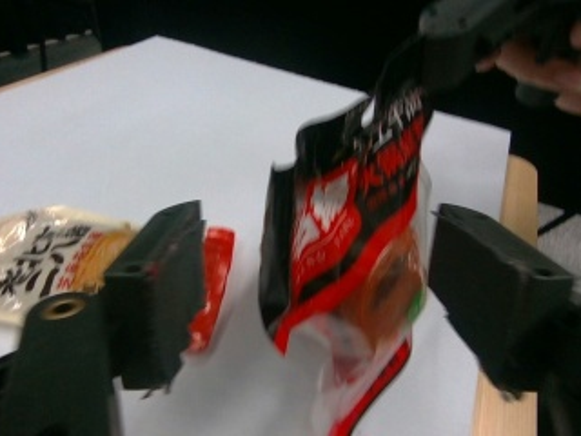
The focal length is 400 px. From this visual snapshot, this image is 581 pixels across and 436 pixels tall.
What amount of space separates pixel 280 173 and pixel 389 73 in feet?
0.164

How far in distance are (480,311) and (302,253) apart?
6.8 cm

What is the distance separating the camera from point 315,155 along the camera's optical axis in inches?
5.09

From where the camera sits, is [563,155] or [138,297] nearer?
[138,297]

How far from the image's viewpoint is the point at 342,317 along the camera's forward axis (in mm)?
140

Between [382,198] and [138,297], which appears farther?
[382,198]

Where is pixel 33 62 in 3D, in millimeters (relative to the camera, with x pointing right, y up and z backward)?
(-1328, 803, -1996)

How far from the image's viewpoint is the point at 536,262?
0.069 meters

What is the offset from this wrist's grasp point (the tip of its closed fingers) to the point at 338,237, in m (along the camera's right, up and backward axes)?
(0.009, 0.001, -0.022)

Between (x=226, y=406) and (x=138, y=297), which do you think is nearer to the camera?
(x=138, y=297)

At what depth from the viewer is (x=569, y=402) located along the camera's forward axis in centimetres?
6.1

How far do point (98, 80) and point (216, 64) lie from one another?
0.151 m

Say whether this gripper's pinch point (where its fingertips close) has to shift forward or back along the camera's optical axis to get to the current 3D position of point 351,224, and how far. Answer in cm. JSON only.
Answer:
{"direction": "forward", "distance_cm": 2.2}

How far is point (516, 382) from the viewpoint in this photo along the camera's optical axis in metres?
0.070

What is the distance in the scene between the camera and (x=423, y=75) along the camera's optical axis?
5.48 inches

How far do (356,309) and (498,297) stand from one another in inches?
2.87

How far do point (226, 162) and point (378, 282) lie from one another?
9.48 inches

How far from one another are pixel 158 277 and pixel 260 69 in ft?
1.631

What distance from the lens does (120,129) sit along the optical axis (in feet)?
1.241

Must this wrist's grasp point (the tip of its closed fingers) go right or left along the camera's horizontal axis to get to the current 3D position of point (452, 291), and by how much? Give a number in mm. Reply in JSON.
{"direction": "right", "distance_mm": 28}

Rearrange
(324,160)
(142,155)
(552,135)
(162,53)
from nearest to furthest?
(324,160), (142,155), (162,53), (552,135)

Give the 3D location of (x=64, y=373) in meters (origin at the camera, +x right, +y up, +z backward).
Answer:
(-0.032, -0.022, -0.054)

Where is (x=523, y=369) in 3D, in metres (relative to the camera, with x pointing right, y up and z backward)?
(0.041, -0.026, -0.069)

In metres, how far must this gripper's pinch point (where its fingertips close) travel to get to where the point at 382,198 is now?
0.039

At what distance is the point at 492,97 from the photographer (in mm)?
1020

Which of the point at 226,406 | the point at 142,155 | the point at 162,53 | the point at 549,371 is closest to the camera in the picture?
the point at 549,371

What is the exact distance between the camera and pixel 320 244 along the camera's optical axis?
0.135 meters
